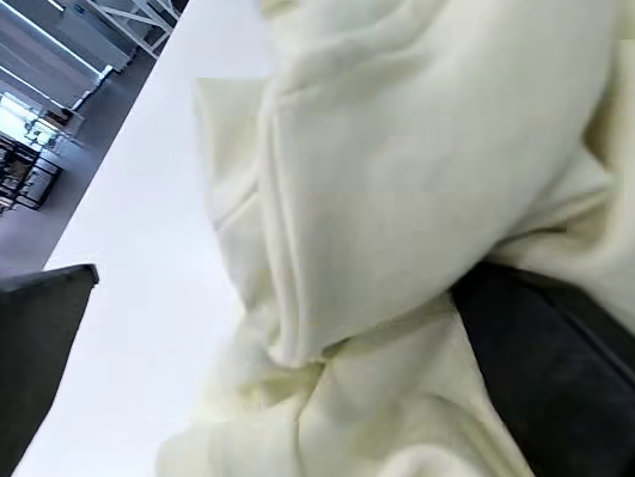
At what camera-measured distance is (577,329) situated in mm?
57

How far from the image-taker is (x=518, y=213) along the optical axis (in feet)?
0.222

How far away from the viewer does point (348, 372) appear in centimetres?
7.9

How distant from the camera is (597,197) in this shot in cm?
6.6

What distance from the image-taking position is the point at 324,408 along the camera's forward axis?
0.255ft

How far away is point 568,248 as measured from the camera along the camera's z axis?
0.222 ft

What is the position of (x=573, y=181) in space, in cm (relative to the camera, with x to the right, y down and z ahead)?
(4.4, -1.0, 6.6)

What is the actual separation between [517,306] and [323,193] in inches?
1.64

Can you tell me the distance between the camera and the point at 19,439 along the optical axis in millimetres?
63

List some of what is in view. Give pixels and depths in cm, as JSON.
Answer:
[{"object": "cloth", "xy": [395, 201], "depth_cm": 6.5}]

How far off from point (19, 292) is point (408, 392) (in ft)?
0.272

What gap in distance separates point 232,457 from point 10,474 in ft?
0.146

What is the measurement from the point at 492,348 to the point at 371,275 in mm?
32

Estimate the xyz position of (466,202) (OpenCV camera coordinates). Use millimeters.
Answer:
(26, -6, 67)

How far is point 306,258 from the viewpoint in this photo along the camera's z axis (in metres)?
0.062
